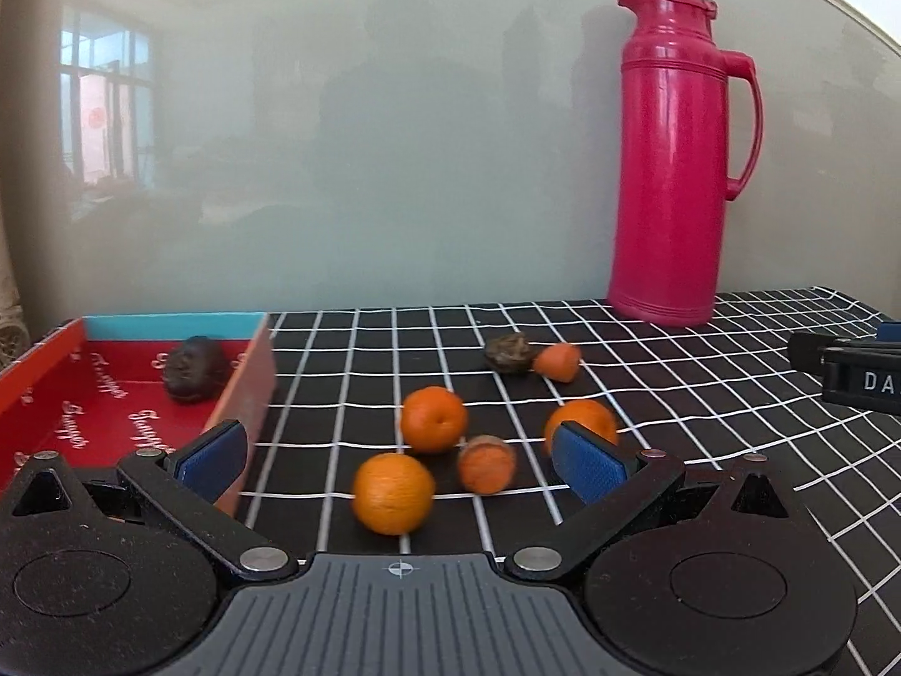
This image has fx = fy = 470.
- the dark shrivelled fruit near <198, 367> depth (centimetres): 31.1
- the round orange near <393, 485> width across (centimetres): 3.7
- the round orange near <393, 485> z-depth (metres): 0.198
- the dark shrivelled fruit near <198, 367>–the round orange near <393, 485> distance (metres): 0.185
